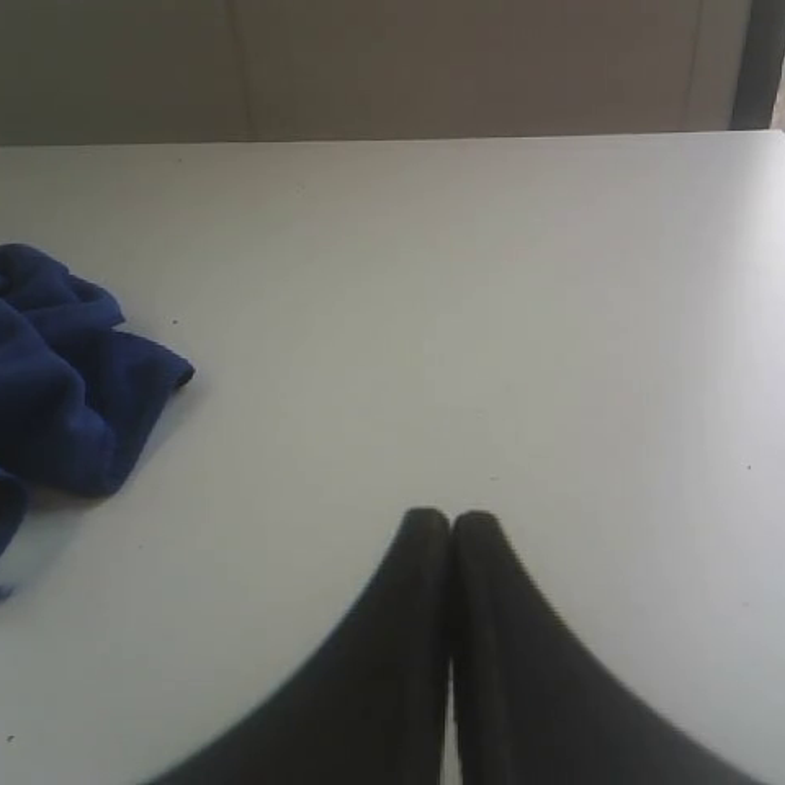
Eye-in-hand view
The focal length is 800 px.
To bring the tool in line with the towel at 25,394, nudge it left.
Along the tool axis, the towel at 25,394 sits beyond the tool tip by two hundred twenty-nine millimetres.
